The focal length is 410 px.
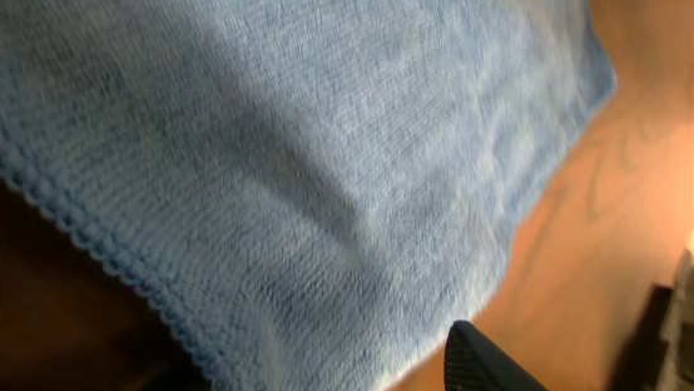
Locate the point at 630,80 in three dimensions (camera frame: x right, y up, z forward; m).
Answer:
(0.243, 0.098, 0.345)

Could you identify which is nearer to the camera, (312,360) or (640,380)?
(312,360)

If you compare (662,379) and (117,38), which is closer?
(117,38)

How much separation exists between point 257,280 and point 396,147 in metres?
0.062

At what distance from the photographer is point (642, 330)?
16.11 inches

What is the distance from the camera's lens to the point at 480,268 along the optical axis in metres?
0.163

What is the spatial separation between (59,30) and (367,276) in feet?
0.297

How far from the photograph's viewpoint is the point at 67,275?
0.072 meters

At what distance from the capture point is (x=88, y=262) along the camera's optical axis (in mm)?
74

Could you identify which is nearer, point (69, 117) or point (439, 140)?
point (69, 117)

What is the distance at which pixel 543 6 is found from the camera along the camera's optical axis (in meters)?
0.206

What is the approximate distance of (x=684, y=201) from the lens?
0.605 m

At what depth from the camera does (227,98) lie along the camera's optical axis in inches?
3.48

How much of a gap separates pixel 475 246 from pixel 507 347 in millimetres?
71

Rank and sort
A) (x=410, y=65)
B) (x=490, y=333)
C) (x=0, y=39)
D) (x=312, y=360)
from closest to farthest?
(x=0, y=39), (x=312, y=360), (x=410, y=65), (x=490, y=333)

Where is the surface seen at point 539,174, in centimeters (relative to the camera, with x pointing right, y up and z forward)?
(10.0, 1.1, 21.1)

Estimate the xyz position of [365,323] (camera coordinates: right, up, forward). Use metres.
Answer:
(0.005, -0.037, 0.118)

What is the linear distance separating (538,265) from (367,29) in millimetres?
163

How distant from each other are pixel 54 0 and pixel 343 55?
67 millimetres

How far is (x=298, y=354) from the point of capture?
0.334 feet

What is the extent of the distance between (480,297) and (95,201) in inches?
5.59

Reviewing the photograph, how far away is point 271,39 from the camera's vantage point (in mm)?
97

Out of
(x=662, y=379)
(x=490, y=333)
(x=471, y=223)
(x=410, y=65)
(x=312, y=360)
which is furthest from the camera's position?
(x=662, y=379)
